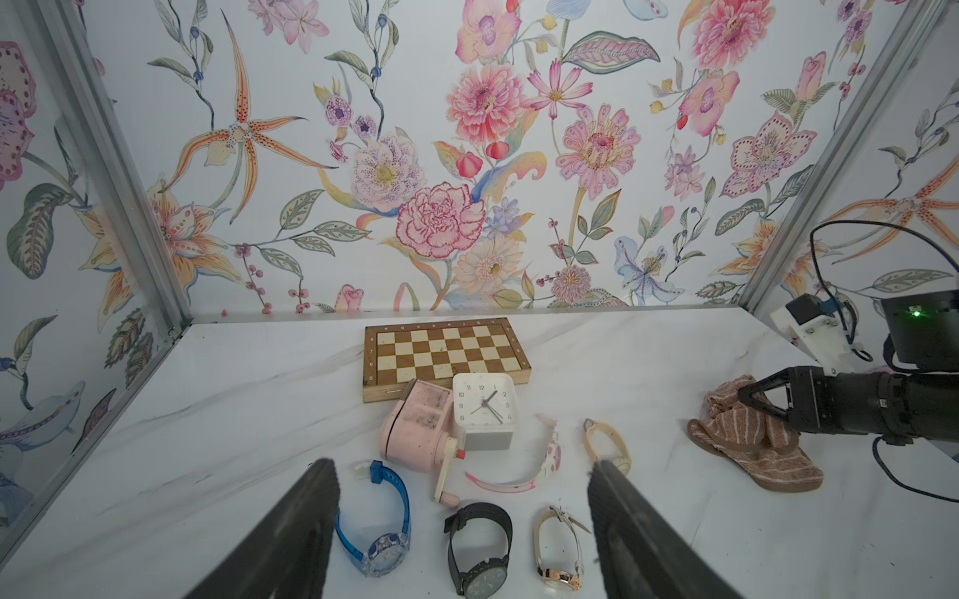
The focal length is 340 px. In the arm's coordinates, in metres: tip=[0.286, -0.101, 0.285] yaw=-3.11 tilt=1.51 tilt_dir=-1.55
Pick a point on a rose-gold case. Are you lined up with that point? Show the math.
Rose-gold case: pixel (563, 579)
Spot straight below the gripper: below the image
Error right in the image ≈ 0.108 m
Error up in the image ≈ 0.080 m
Image right, in the arm's axes = (cos(yaw), sin(yaw)) = (cos(-3.11), sin(-3.11)) = (-1.000, -0.032)
Image up, in the arm's axes = (-sin(yaw), cos(yaw)) = (0.032, -1.000)
Move = error right × image right + error up × image up = 0.108 × (-1.000, -0.032) + 0.080 × (0.032, -1.000) = (-0.105, -0.083) m
Target = tip + move = (0.286, -0.101) + (-0.105, -0.083) = (0.181, -0.184) m
Distance to move = √((-0.105)² + (-0.083)²) = 0.134 m
Lined up (within 0.02 m)? 0.134 ≥ 0.02, so no
